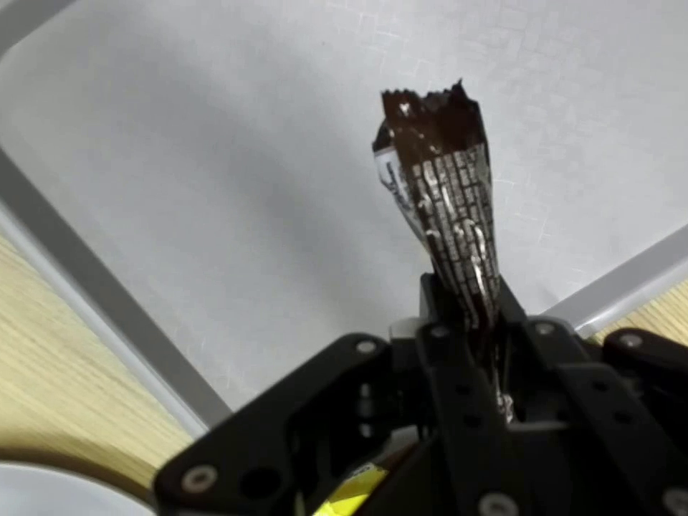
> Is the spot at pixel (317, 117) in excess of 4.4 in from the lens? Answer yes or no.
Yes.
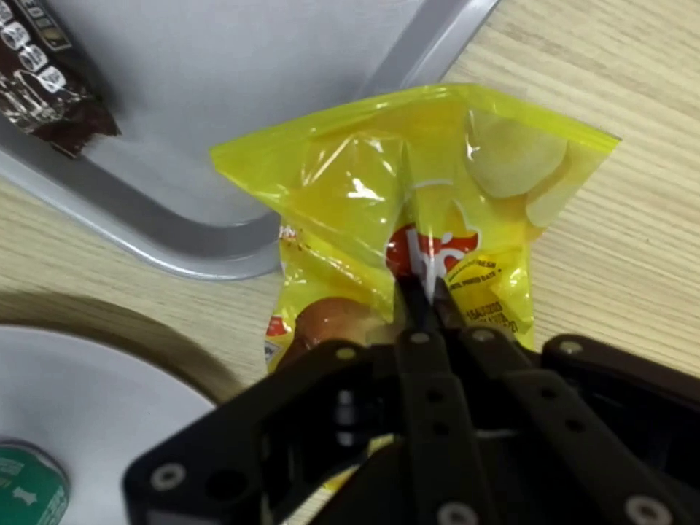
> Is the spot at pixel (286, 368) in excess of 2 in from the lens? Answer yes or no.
Yes.
